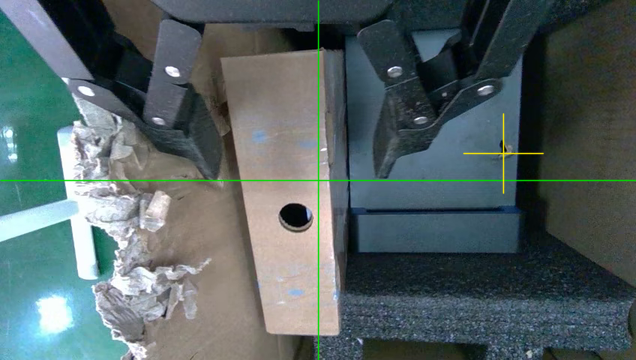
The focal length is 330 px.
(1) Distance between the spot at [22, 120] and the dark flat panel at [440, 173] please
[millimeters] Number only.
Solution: 1492
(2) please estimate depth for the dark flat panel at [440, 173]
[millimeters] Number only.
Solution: 295
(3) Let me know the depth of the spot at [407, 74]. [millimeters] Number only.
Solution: 88
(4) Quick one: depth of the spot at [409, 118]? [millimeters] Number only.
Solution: 106
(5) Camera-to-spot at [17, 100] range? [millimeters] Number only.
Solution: 1183
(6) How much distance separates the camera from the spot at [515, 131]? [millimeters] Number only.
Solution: 281
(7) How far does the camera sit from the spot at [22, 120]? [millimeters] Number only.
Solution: 1183
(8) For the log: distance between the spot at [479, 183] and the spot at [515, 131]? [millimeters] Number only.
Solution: 53
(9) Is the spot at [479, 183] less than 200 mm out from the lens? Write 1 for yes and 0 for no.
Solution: 0
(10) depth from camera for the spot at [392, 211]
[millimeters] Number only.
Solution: 307
